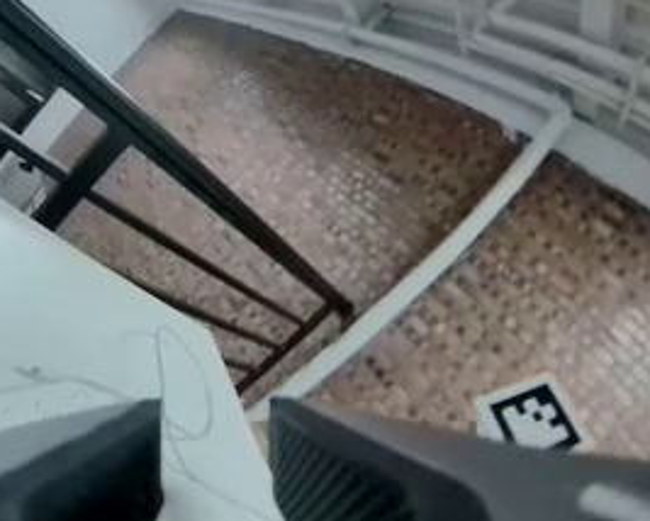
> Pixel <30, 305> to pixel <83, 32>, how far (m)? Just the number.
5.79
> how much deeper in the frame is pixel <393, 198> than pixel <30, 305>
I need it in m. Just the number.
1.94
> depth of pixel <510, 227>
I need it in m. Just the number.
1.93
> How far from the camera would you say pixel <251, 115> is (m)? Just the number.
2.94
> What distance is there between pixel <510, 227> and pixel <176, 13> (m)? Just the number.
5.43
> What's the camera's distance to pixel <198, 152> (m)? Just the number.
3.01
